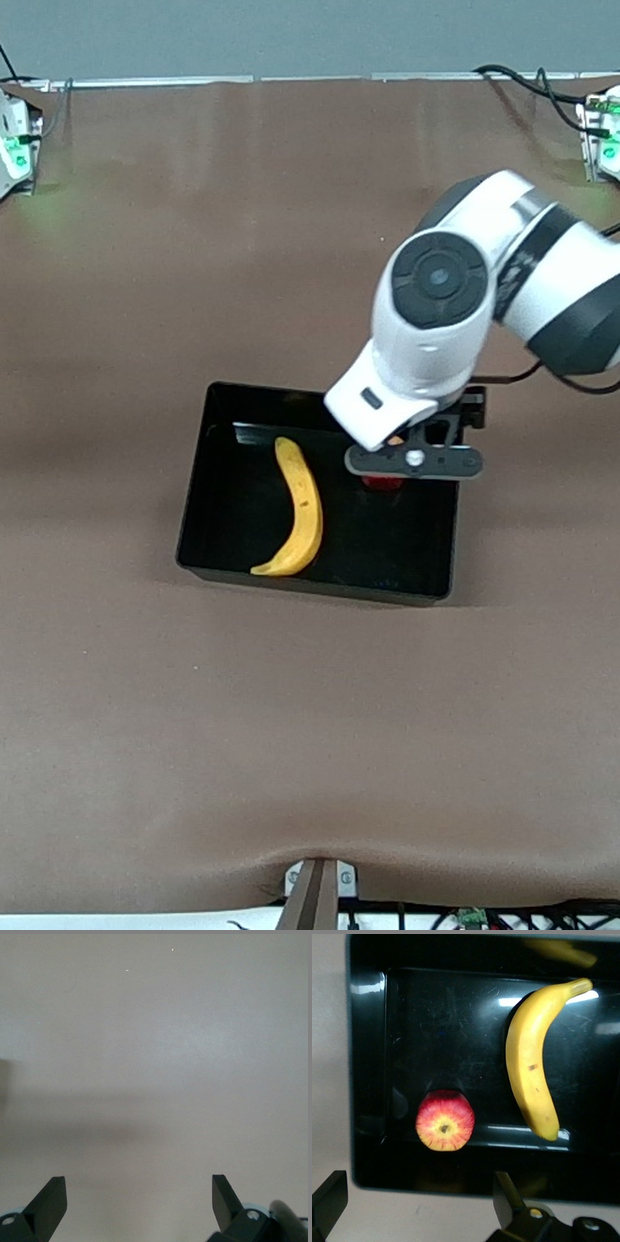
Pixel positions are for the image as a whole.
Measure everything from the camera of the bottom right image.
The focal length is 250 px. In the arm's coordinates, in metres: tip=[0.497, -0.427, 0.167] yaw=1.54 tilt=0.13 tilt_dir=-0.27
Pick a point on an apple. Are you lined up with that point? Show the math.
Apple: pixel (445, 1121)
Going straight down, the gripper lands at: (429, 1127)
Offset right in the image ≈ 0.017 m
Offset up in the image ≈ 0.007 m
Image right, in the arm's axes = (cos(yaw), sin(yaw)) = (cos(1.54), sin(1.54)) = (0.031, 1.000)
Image up, in the arm's axes = (-sin(yaw), cos(yaw)) = (-1.000, 0.031)
Move = offset right × image right + offset up × image up = 0.017 × (0.031, 1.000) + 0.007 × (-1.000, 0.031) = (-0.006, 0.017) m
Target = tip + move = (0.497, -0.427) + (-0.006, 0.017) = (0.491, -0.410) m
Length of the move = √((-0.006)² + 0.017²) = 0.018 m
Lined up (within 0.02 m)? 0.018 < 0.02, so yes
